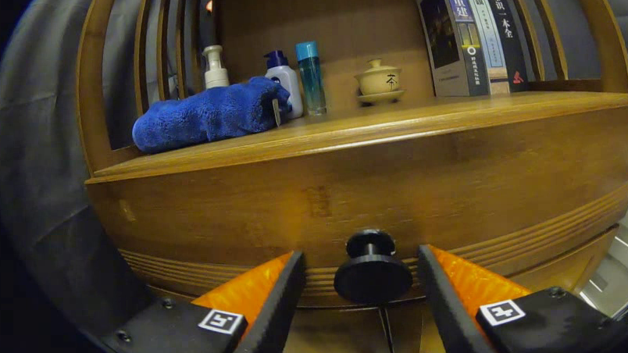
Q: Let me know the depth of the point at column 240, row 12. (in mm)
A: 454
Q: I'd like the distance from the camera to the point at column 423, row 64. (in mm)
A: 425
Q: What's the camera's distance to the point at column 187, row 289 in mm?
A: 201
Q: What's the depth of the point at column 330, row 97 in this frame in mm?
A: 494
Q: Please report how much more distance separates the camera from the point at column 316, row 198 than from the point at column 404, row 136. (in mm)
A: 20
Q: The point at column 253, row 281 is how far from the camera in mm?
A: 115
